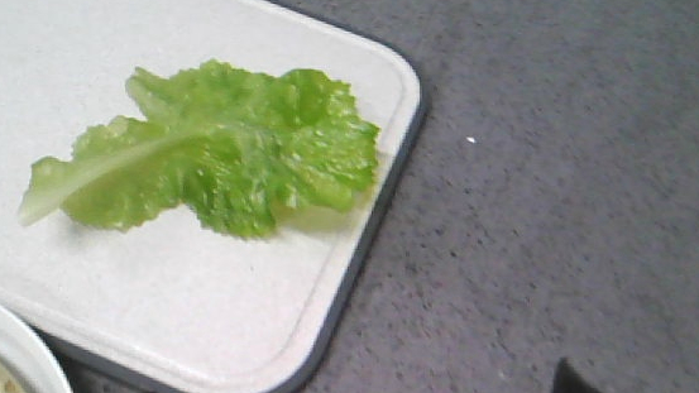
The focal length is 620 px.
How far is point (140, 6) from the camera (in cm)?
36.9
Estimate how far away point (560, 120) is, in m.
0.383
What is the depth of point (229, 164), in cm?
29.4
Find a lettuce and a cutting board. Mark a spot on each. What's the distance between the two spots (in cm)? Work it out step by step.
Lettuce: pixel (238, 144), depth ≈ 29.5 cm
Cutting board: pixel (218, 321), depth ≈ 26.8 cm
Difference across the image ≈ 8.1 cm
Depth difference = 29.5 - 26.8 = 2.7 cm
Total distance = √(difference across the image² + depth difference²) = √(8.1² + 2.7²) = 8.5 cm
